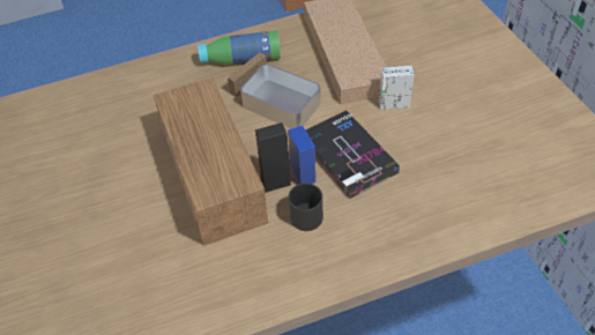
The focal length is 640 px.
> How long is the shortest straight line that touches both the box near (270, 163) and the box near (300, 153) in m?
0.011 meters.
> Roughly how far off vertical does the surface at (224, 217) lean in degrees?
0°.
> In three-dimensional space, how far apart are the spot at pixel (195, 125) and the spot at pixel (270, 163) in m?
0.117 meters.
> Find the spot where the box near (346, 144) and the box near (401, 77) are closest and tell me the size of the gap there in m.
0.051 meters.
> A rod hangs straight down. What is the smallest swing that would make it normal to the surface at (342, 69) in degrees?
0°.
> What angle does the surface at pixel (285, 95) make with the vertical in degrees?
90°.
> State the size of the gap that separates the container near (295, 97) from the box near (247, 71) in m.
0.010 meters.
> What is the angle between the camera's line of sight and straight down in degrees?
39°.
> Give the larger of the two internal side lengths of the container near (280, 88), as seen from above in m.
0.100 meters.
